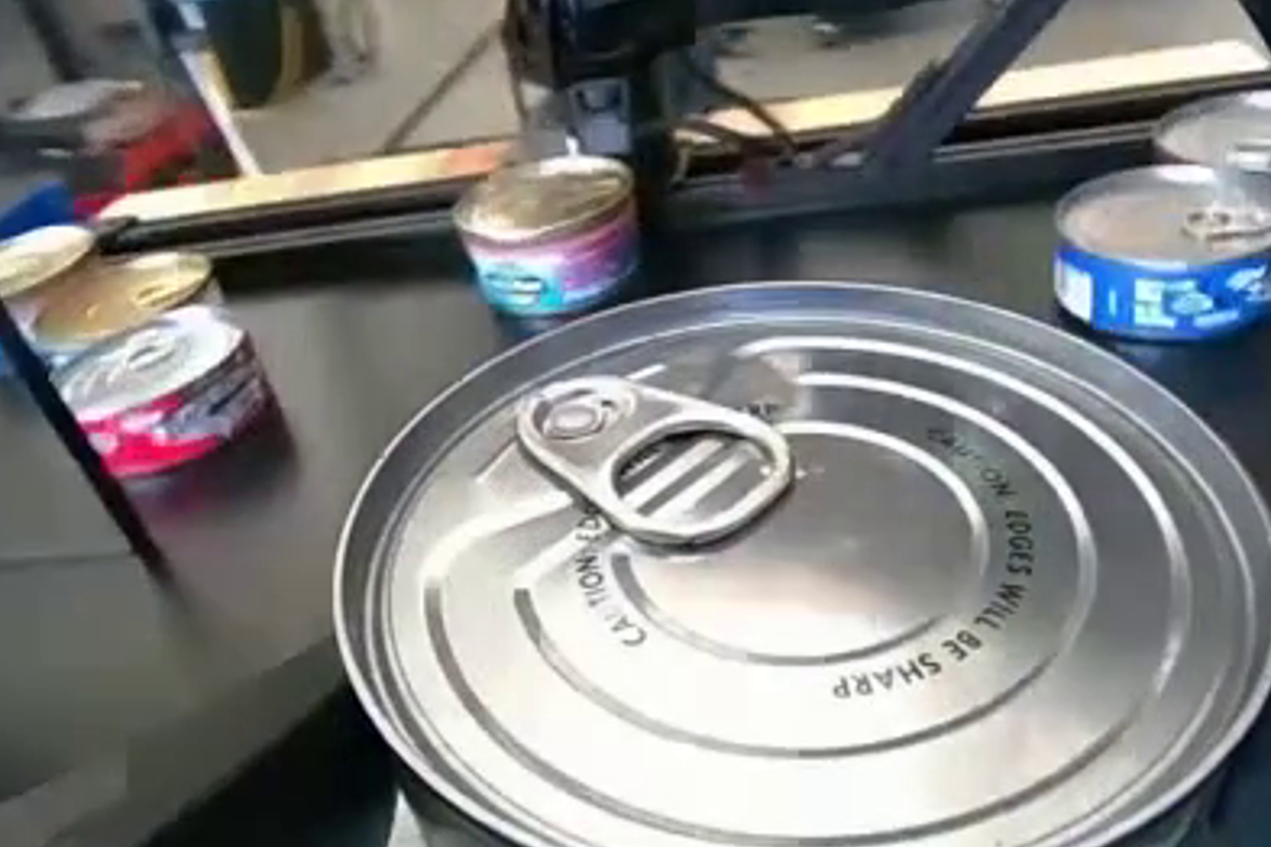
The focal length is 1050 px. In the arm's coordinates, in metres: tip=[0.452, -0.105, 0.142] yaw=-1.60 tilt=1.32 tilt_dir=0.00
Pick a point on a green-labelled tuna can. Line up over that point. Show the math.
Green-labelled tuna can: at (813, 564)
Going straight down, the gripper lands at: (801, 665)
Gap right in the image ≈ 0.002 m
Gap up in the image ≈ -0.005 m (measured in the arm's xy plane; from this camera angle, the point appears above the landing spot)
Image right, in the arm's axes = (cos(yaw), sin(yaw)) = (cos(-1.60), sin(-1.60)) = (-0.029, -1.000)
Image up, in the arm's axes = (-sin(yaw), cos(yaw)) = (1.000, -0.029)
Move = gap right × image right + gap up × image up = 0.002 × (-0.029, -1.000) + (-0.005) × (1.000, -0.029) = (-0.005, -0.002) m
New position = tip + move = (0.452, -0.105) + (-0.005, -0.002) = (0.447, -0.107) m
Distance to move = √((-0.005)² + (-0.002)²) = 0.005 m
Already lined up (within 0.02 m)? 0.005 < 0.02, so yes
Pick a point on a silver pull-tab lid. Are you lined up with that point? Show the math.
Silver pull-tab lid: at (590, 421)
Going straight down, the gripper lands at: (801, 665)
Gap right in the image ≈ -0.019 m
Gap up in the image ≈ 0.015 m
Image right, in the arm's axes = (cos(yaw), sin(yaw)) = (cos(-1.60), sin(-1.60)) = (-0.029, -1.000)
Image up, in the arm's axes = (-sin(yaw), cos(yaw)) = (1.000, -0.029)
Move = gap right × image right + gap up × image up = -0.019 × (-0.029, -1.000) + 0.015 × (1.000, -0.029) = (0.016, 0.019) m
New position = tip + move = (0.452, -0.105) + (0.016, 0.019) = (0.468, -0.086) m
Distance to move = √(0.016² + 0.019²) = 0.025 m
Lined up (within 0.02 m)? 0.025 ≥ 0.02, so no
